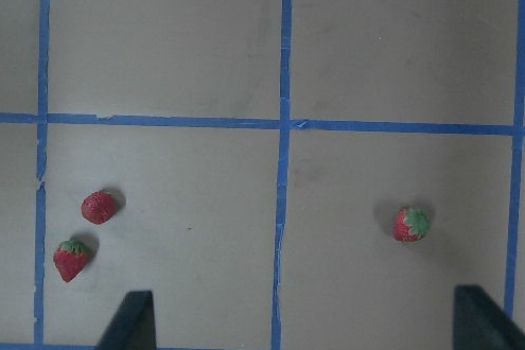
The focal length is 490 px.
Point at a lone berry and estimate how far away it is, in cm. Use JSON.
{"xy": [410, 224], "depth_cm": 47.6}
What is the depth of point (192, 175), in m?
0.501
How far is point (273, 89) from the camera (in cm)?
49.9
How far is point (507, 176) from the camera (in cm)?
50.3
